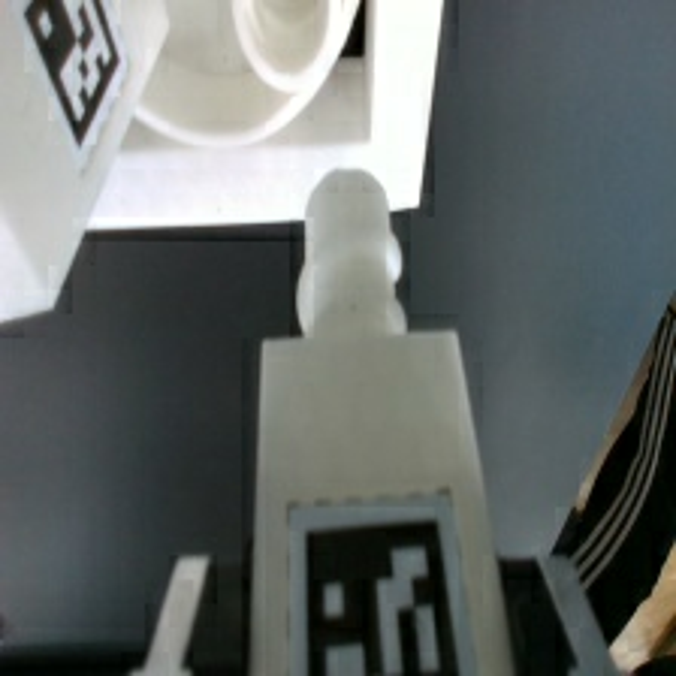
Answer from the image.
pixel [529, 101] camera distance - 0.197 m.
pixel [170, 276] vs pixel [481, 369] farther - Pixel [481, 369].
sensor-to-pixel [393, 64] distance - 0.153 m.
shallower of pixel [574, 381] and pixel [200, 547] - Pixel [574, 381].
